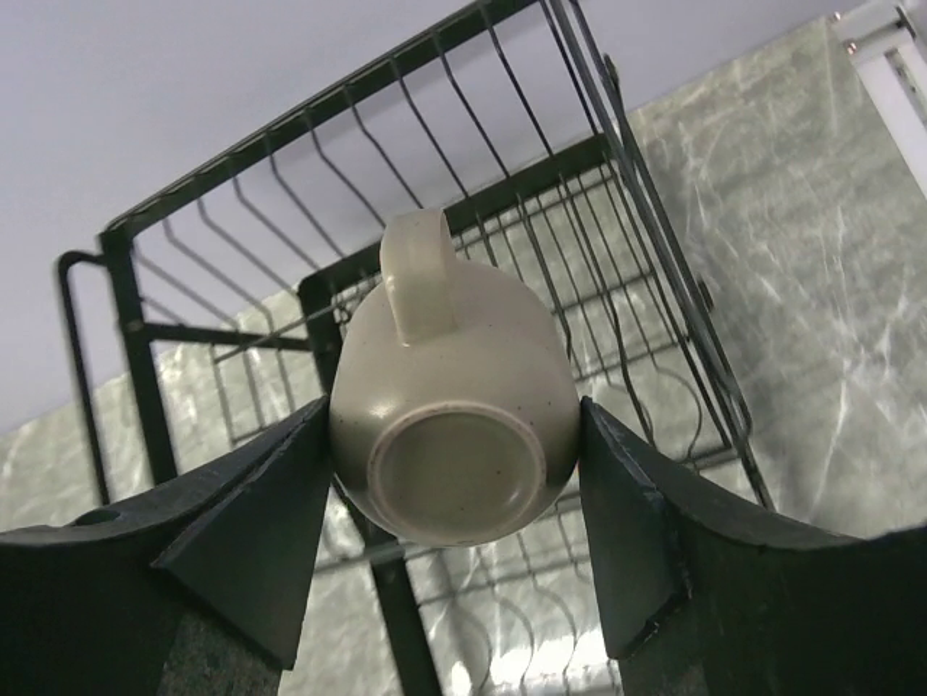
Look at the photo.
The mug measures 5.8 centimeters across.
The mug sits 11.6 centimeters from the camera.
